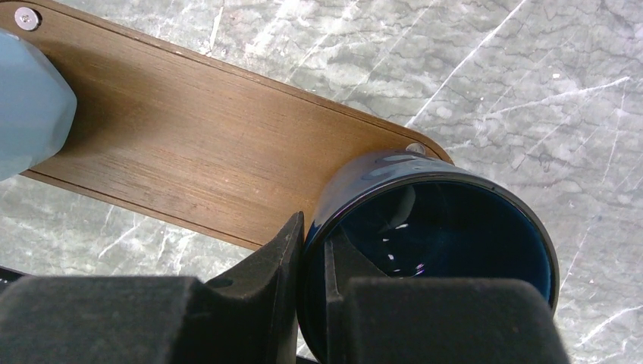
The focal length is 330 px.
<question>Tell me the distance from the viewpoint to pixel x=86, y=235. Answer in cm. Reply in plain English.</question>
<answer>I'd estimate 23 cm.</answer>
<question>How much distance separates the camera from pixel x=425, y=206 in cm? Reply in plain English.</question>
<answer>19 cm, roughly.</answer>
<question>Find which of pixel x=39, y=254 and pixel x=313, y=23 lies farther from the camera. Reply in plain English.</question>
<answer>Pixel x=39, y=254 is more distant.</answer>
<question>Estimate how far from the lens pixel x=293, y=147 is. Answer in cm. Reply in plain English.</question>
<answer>It's 19 cm away.</answer>
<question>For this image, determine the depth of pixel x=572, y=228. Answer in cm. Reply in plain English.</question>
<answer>Pixel x=572, y=228 sits about 23 cm away.</answer>
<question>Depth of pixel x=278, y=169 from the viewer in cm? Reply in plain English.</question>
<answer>Roughly 19 cm.</answer>
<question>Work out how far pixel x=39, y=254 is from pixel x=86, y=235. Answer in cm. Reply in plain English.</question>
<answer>Approximately 4 cm.</answer>
